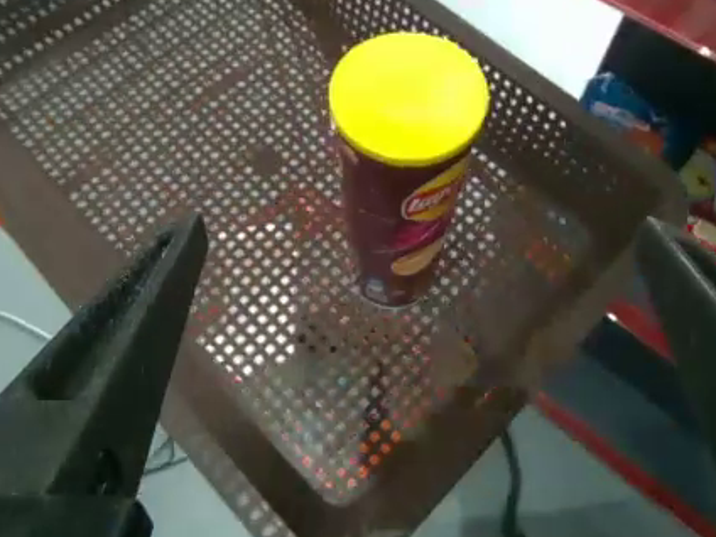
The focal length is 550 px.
Operator: Distance of point x=201, y=22 from the lens? In cm, please. Round it.
Robot: 52
Operator: Out of point x=113, y=70 and point x=531, y=240, which is closer in?
Robot: point x=531, y=240
Operator: Is point x=142, y=338 set back farther from the camera than point x=117, y=203? (Y/N)
Robot: N
Operator: Say the depth of point x=711, y=355. In cm, please. Round it.
Robot: 10
Operator: Given 84 centimetres, is point x=147, y=132 nearer the camera than that? (Y/N)
Robot: Y
Operator: need distance point x=113, y=70 to point x=531, y=240
In cm, please. Round it.
Robot: 40
